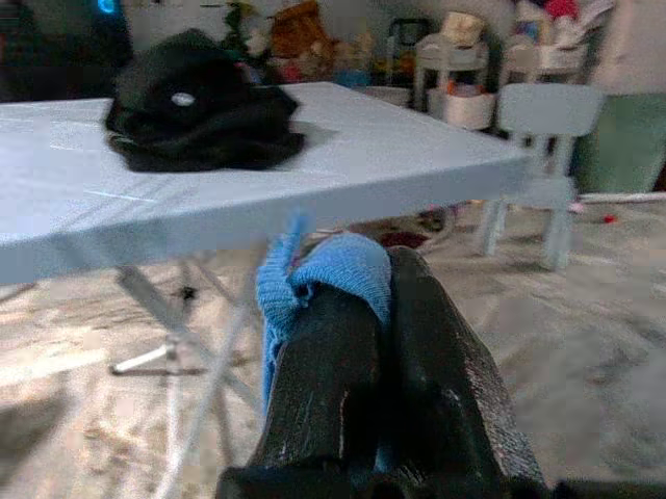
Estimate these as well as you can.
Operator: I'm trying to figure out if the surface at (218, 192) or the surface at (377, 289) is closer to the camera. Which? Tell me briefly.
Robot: That would be the surface at (377, 289).
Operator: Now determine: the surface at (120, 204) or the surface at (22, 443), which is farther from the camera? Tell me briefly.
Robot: The surface at (22, 443) lies farther out.
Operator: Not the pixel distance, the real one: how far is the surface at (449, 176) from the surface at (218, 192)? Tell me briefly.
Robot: approx 8.7 inches
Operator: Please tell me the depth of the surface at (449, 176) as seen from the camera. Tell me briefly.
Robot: It's about 16.2 inches away.
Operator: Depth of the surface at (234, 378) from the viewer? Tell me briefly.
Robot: Looks like 30.3 inches.
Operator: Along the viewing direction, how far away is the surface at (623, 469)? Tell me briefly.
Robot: Around 34.8 inches.
